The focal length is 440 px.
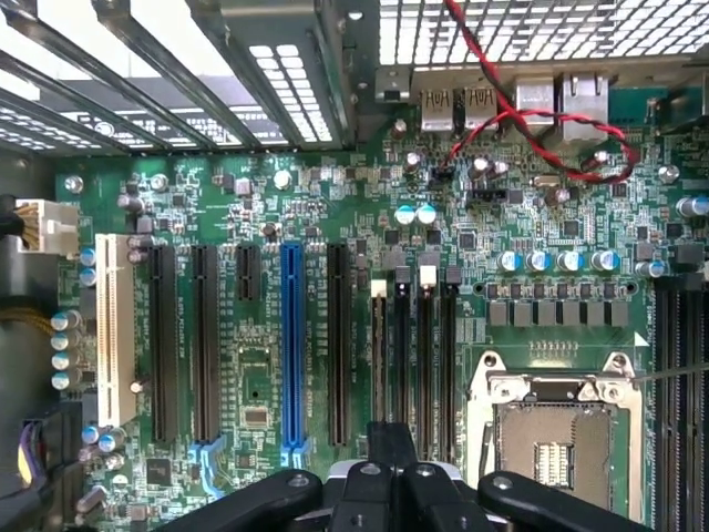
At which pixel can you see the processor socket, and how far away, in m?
(547,437), 0.194 m

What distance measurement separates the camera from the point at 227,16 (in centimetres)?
9.2

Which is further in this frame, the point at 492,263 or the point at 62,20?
the point at 492,263

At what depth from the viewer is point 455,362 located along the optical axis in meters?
0.193

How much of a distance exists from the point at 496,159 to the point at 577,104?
4.0 cm

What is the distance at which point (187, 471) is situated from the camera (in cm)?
20.6

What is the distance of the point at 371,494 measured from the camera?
8.7 centimetres

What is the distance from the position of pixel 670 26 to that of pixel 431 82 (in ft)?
0.255

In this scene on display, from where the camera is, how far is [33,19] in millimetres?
96

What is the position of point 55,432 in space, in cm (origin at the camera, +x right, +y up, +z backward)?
(-13.2, -7.2, -19.2)

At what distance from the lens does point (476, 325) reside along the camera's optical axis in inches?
7.76

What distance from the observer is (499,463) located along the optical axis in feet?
0.642

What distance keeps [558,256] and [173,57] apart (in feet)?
0.551

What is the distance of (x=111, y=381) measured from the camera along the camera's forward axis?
0.192 meters

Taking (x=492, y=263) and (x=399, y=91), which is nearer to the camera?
(x=399, y=91)

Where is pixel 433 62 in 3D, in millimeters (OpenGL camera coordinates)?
(29, 76, -158)

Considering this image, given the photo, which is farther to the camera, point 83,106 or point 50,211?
point 50,211

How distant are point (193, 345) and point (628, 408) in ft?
0.650
